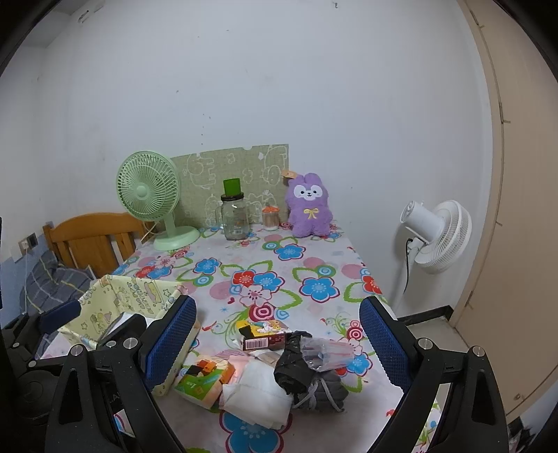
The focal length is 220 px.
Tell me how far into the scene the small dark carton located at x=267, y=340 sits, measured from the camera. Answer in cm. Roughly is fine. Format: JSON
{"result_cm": 27}
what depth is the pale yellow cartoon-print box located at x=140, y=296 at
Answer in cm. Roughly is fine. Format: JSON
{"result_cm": 32}
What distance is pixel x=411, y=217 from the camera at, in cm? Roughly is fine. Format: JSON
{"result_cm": 62}
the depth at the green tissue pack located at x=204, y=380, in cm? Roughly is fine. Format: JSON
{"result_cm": 21}
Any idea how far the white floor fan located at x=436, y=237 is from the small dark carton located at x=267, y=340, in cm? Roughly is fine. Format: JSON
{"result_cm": 68}
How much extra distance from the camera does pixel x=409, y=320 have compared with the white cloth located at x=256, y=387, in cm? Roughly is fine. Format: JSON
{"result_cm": 87}
